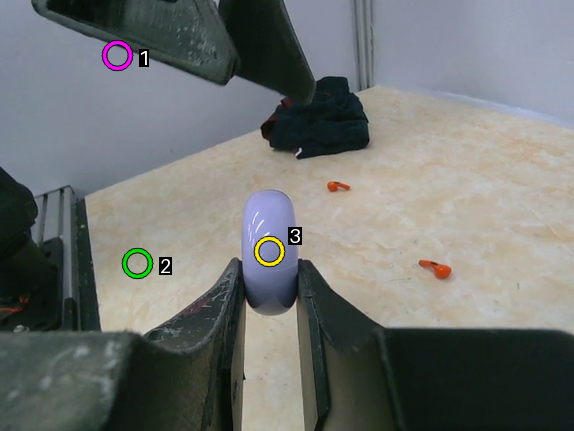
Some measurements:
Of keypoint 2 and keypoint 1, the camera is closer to keypoint 2.
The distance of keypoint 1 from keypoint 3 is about 67.5 centimeters.
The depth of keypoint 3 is 11.8 centimeters.
